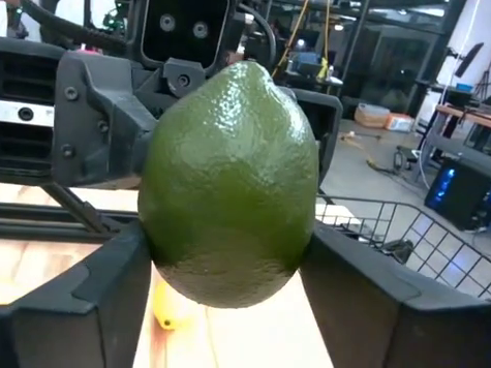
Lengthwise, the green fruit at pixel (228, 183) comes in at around sixty-nine millimetres.
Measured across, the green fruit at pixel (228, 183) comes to forty-six millimetres.
